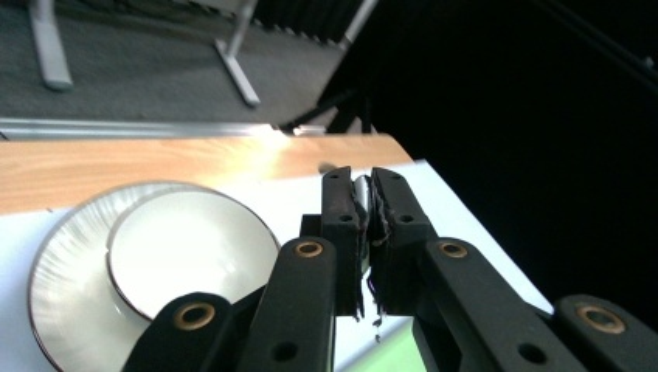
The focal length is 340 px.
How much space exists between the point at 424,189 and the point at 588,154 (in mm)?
733

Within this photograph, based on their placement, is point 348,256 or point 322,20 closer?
point 348,256

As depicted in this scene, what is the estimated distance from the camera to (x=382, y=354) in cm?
33.1

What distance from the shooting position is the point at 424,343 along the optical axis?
2.95 inches

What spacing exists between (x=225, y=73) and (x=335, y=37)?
1278mm

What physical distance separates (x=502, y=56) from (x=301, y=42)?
1.595 m

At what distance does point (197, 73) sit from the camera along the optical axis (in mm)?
1553

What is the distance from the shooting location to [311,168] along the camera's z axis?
51.1cm

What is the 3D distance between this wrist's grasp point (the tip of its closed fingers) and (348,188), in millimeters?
15

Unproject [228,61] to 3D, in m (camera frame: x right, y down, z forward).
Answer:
(-0.500, -0.625, 1.676)

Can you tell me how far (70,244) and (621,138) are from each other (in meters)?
1.248

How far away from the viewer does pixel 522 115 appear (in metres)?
1.130

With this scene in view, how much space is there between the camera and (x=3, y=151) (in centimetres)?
30.2

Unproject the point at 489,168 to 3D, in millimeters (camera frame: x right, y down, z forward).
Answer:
(582, -66, 1218)

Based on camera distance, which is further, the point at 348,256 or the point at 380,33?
the point at 380,33

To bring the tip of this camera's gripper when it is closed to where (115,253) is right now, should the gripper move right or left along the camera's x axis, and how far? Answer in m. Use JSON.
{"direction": "left", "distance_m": 0.138}

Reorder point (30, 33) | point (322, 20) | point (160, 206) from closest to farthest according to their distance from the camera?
point (160, 206) < point (30, 33) < point (322, 20)

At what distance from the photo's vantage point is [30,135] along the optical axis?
964mm

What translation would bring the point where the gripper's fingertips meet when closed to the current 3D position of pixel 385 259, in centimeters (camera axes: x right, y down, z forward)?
(0.4, 1.6, -3.0)

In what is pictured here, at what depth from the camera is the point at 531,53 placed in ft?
3.612

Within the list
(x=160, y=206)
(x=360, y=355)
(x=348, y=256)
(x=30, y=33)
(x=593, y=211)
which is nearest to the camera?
(x=348, y=256)

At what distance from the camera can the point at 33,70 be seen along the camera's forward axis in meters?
1.119

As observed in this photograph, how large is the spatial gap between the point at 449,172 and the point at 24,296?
51.71 inches

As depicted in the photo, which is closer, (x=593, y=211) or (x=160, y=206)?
(x=160, y=206)

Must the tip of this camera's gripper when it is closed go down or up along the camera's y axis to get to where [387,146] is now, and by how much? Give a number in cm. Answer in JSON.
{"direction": "up", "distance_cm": 8.3}

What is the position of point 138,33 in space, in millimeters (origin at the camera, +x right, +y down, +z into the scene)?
(-874, -704, 1535)

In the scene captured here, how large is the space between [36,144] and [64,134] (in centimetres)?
88.5
